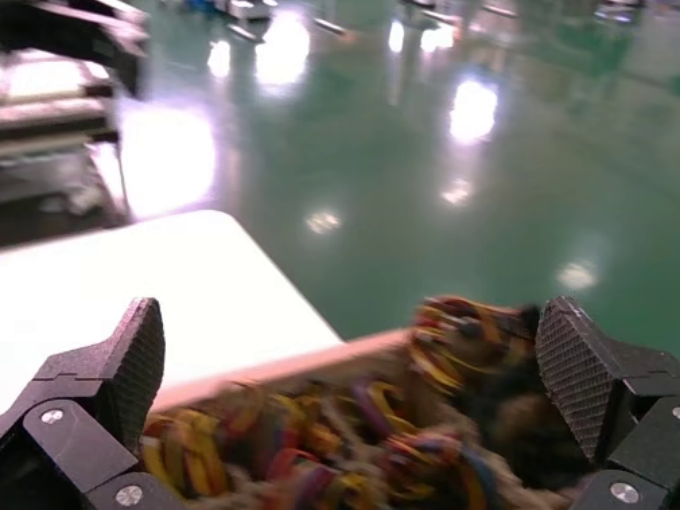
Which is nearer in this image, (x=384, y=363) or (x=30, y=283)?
(x=384, y=363)

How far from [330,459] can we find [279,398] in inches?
2.28

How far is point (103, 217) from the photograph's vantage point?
1721mm

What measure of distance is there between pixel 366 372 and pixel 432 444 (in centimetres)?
10.2

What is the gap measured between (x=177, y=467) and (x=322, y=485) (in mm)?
102

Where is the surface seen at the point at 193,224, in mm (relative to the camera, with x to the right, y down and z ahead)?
(-294, -61, 1161)

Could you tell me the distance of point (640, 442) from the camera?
0.09 m

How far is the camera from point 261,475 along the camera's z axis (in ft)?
1.33

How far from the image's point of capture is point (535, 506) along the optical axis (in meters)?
0.41

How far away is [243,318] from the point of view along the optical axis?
0.94 metres

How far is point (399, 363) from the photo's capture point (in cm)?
50.3

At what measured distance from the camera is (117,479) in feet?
0.26

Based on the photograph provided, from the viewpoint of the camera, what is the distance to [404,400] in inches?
19.91

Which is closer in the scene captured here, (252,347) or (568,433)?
(568,433)

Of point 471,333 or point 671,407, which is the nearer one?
point 671,407

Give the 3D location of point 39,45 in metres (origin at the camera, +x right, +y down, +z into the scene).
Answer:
(-0.169, -0.118, 0.325)

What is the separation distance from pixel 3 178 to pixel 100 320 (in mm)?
1221
